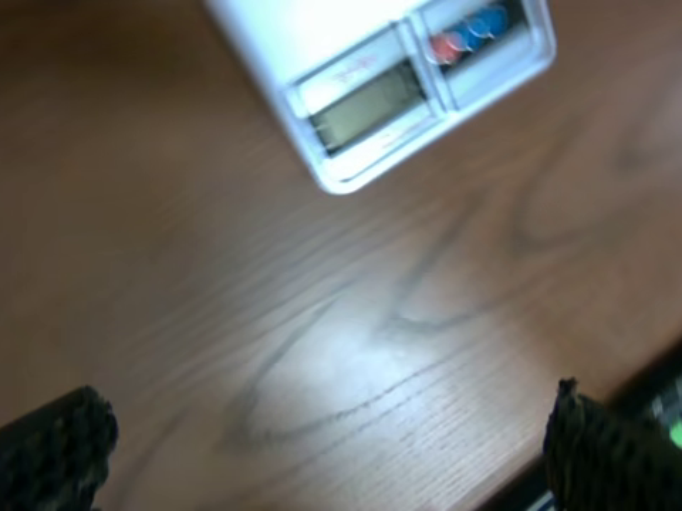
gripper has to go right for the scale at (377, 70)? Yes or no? Yes.
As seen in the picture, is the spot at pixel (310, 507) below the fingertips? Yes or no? Yes.
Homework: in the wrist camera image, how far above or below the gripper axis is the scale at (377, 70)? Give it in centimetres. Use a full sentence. The up/down offset of the scale at (377, 70) from the tool axis, in the tool frame, is 5 centimetres up.
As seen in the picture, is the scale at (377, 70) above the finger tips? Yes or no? Yes.
